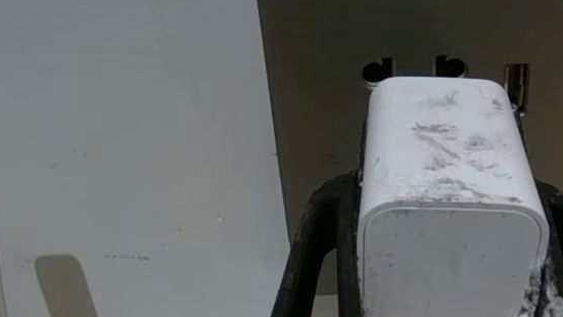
distance from the surface at 311,96 to the surface at 407,21	0.030m
viewer distance to the surface at 311,96	0.172m
the surface at 15,11 depth from viewpoint	0.182m
the surface at 178,230 depth from viewpoint	0.204m
